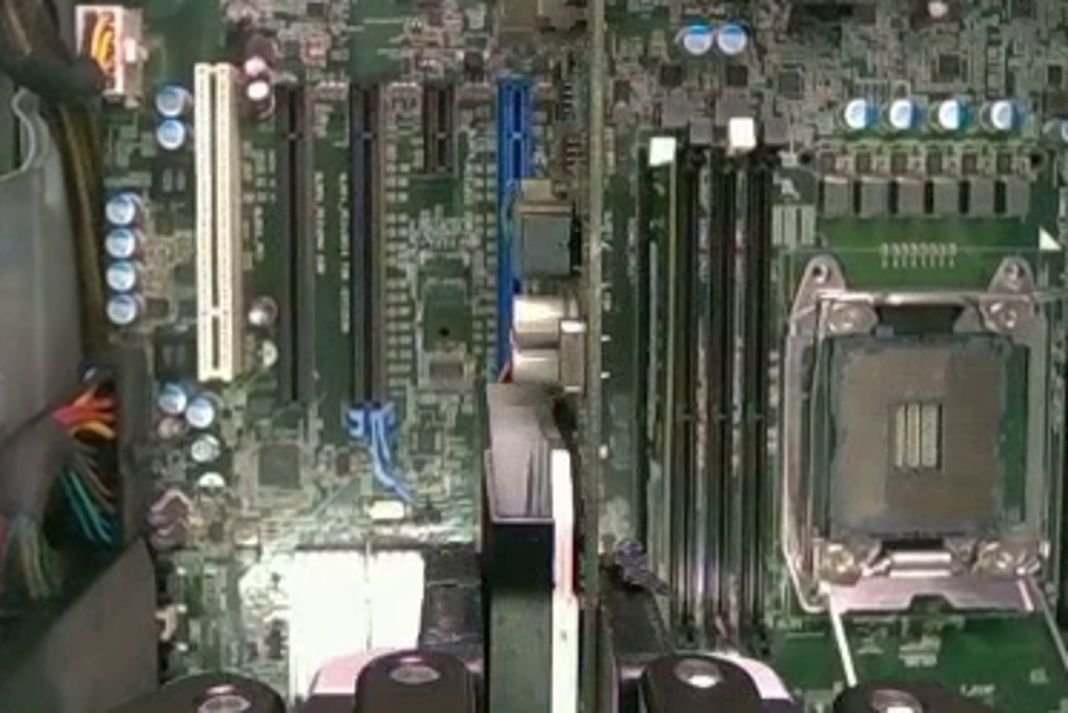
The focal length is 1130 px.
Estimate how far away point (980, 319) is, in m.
0.32
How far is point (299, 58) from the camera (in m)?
0.32
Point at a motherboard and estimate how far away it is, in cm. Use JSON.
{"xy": [840, 204], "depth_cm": 31.5}
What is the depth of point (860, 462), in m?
0.32
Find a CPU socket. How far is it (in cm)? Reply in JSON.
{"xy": [917, 390], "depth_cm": 32.2}
